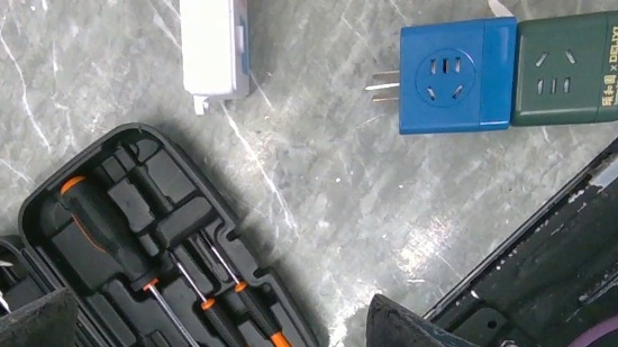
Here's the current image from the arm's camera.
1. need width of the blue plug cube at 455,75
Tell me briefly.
0.059 meters
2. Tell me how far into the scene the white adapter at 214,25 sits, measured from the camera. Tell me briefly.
Close to 0.267 meters.
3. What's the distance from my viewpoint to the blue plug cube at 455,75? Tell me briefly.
Depth: 0.266 meters.
